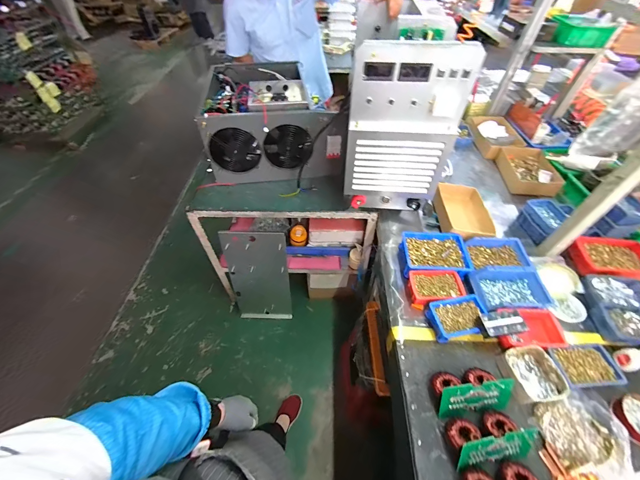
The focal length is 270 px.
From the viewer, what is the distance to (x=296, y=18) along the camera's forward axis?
1.23m

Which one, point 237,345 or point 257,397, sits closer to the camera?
point 257,397

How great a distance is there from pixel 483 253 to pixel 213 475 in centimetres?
89.4

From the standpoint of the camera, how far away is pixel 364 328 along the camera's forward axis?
1037mm

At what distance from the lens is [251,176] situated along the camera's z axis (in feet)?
3.74

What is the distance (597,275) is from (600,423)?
45.1 centimetres

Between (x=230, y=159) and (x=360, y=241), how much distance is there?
67.7 centimetres

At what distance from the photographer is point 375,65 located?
660 mm

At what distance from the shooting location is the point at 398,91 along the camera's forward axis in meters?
0.70

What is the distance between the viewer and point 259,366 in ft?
4.50

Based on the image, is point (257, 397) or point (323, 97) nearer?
point (257, 397)

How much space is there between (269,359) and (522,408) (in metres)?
1.08

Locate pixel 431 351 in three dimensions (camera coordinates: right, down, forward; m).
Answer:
(0.296, 0.295, 0.714)

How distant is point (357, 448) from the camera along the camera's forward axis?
111.0 centimetres

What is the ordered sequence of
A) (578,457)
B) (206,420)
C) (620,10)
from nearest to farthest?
(206,420) → (578,457) → (620,10)

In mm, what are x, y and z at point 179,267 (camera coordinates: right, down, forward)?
(-891, 173, 1702)

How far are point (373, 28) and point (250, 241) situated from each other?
3.350 ft

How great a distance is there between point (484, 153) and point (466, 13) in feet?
3.60

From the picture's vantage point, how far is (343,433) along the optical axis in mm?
1163

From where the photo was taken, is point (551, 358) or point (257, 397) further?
point (257, 397)

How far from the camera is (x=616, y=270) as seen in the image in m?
0.81

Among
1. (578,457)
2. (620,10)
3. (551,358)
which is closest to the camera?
(578,457)

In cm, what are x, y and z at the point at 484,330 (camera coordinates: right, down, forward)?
(42.5, 23.4, 69.5)
